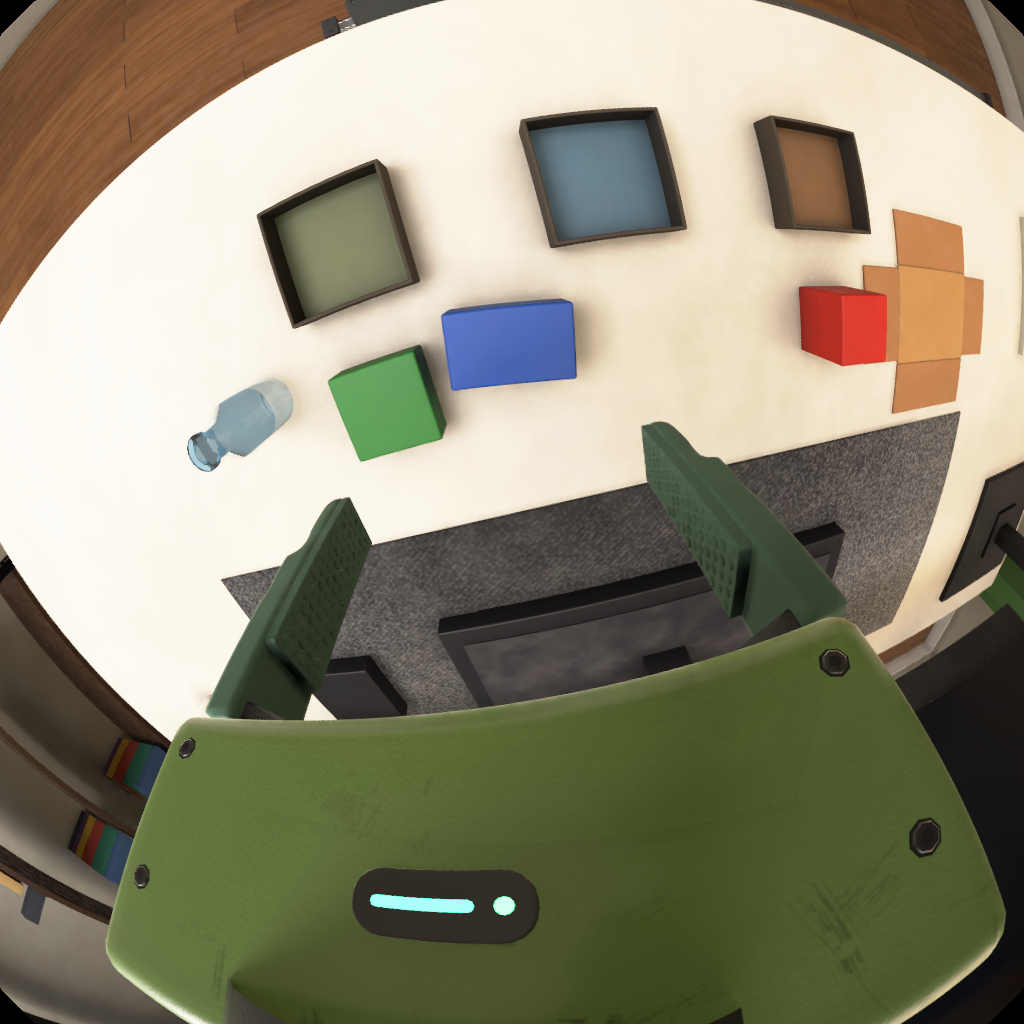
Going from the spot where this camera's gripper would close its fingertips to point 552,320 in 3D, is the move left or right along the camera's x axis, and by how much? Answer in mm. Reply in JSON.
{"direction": "right", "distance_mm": 30}

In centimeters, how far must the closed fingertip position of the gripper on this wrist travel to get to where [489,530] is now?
21.3

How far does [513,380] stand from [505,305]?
4.8cm

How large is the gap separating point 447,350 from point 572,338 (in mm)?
77

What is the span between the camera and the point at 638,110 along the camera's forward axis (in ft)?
0.56

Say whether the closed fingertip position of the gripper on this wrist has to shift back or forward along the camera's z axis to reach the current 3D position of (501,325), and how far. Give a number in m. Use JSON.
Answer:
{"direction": "forward", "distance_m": 0.090}

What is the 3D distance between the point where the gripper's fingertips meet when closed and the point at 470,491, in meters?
0.20

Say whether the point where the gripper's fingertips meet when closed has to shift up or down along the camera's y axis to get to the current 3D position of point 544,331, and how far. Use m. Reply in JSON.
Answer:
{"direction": "up", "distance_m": 0.101}

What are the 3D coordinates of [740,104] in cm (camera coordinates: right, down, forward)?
(16.9, -30.1, 17.2)

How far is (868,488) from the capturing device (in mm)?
348

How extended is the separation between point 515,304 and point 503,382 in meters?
0.05

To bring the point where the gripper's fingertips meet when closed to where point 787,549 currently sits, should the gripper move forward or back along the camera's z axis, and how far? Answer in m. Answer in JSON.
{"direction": "back", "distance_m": 0.075}

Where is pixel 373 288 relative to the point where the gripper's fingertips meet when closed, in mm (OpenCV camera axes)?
(-89, -143, 103)

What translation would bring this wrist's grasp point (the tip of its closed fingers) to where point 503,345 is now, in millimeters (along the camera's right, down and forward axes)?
(0, -93, 96)

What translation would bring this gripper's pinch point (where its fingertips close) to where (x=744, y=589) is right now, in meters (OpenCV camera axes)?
(0.057, 0.026, -0.064)

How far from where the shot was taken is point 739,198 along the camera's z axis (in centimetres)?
21.7

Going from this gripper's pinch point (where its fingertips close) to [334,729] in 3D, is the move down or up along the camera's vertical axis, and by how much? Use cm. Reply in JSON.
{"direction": "down", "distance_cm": 3.8}

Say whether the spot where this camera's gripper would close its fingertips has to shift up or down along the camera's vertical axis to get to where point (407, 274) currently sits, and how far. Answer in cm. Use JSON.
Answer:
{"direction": "up", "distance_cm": 13.9}

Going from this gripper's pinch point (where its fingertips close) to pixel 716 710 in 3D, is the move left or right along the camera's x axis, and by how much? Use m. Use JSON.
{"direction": "right", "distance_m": 0.028}

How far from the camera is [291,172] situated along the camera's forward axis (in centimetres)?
19.9
